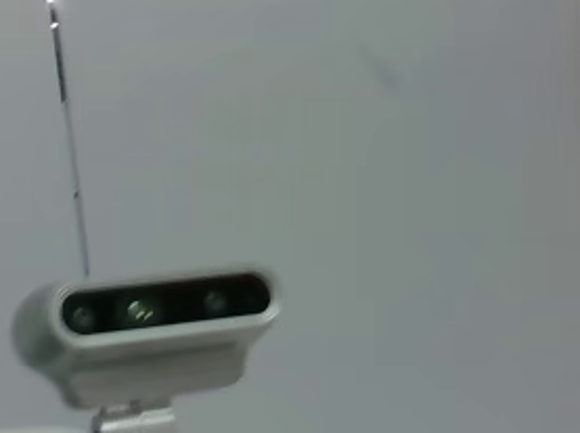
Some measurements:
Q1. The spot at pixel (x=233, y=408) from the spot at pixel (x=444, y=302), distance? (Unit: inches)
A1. 7.1 in.

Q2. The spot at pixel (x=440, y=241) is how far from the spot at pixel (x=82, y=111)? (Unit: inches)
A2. 11.2 in.

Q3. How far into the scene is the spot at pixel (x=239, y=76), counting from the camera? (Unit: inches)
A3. 35.2 in.

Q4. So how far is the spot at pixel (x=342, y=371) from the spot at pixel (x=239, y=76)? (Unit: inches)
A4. 8.9 in.

